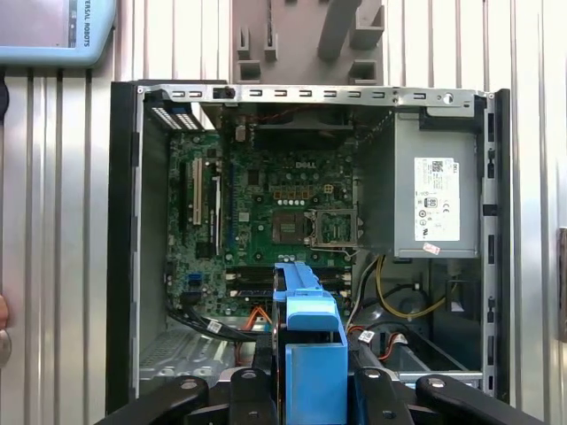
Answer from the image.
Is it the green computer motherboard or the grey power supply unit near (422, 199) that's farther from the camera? the green computer motherboard
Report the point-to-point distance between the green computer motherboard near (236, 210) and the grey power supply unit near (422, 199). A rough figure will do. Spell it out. nine inches
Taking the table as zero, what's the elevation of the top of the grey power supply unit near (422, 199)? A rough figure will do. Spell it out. six inches
